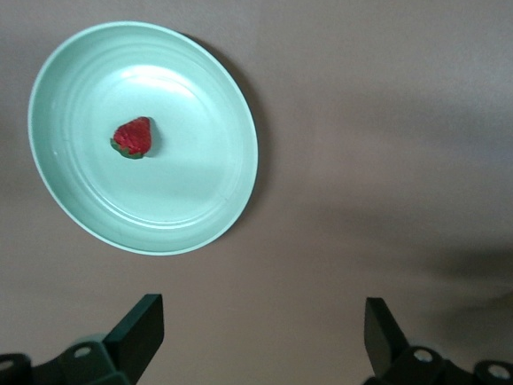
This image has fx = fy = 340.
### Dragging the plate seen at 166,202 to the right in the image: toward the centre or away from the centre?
Toward the centre

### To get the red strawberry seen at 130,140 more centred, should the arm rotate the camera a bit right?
No

